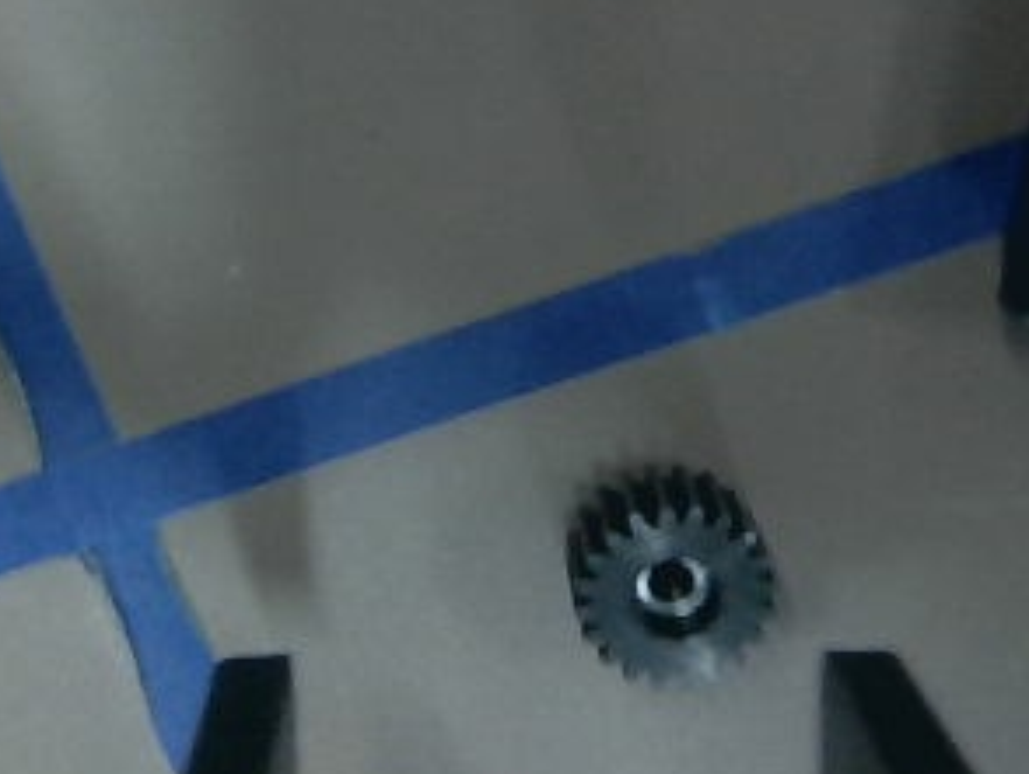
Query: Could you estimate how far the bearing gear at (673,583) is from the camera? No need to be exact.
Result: Approximately 17 cm.
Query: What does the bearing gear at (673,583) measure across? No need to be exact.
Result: About 2 cm, judging by the image.
